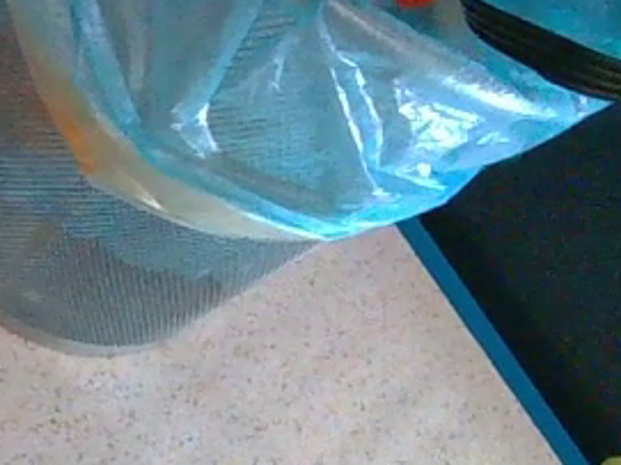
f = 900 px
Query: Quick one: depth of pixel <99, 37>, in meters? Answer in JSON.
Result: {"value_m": 0.248}
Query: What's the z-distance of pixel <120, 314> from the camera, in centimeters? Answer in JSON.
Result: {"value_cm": 43.0}
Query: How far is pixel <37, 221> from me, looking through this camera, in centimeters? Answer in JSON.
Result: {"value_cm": 37.2}
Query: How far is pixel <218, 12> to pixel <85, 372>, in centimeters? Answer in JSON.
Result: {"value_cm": 28.5}
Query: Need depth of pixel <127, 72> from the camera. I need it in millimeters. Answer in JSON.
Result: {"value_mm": 249}
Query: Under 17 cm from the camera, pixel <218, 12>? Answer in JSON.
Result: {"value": false}
